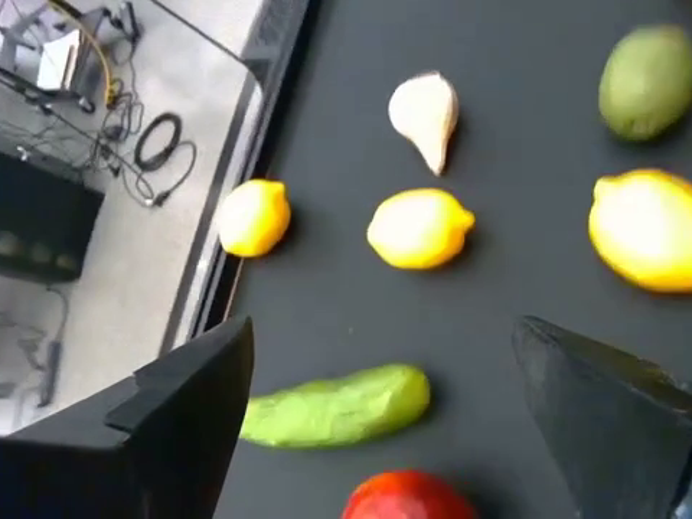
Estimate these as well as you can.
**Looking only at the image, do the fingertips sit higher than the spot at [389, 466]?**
yes

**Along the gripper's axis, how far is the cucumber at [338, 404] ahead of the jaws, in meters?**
0.153 m

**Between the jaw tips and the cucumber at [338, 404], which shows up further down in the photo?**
the cucumber at [338, 404]

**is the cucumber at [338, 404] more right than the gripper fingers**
no

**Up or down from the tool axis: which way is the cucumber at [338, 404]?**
down

